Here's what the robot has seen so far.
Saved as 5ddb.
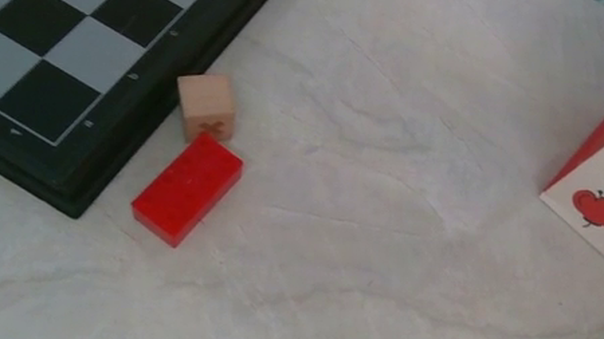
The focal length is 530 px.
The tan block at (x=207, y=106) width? Just about 3 cm.
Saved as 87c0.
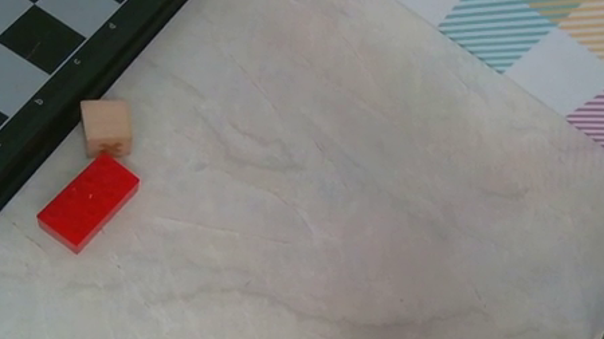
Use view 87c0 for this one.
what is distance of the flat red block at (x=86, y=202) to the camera Somewhere near 34 cm.
